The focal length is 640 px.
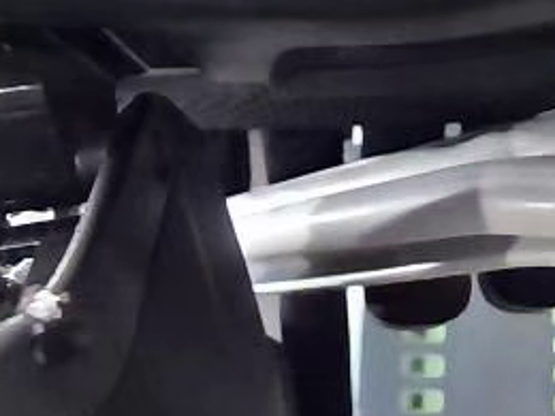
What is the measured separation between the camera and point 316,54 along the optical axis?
6.4cm

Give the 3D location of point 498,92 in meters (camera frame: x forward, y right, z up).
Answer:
(0.076, 0.026, 0.014)

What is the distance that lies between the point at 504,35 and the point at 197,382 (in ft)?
0.151

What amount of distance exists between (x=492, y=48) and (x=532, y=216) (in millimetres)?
34

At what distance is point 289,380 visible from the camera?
0.110 meters

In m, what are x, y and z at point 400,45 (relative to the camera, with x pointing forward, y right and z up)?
(0.065, 0.012, 0.016)

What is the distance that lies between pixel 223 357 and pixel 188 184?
1.9 cm

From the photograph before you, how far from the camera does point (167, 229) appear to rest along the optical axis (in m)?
0.062

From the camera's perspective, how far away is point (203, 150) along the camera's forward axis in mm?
72

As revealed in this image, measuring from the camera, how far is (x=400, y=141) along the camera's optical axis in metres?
0.104

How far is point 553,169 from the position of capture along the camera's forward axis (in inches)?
3.49

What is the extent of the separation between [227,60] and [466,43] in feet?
0.079

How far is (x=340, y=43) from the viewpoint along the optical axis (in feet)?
0.193

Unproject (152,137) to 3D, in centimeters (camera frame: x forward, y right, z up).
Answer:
(6.3, -1.2, 0.7)

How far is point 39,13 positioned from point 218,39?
0.015 meters

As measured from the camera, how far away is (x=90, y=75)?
0.061 meters

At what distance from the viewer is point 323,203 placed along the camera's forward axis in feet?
0.330
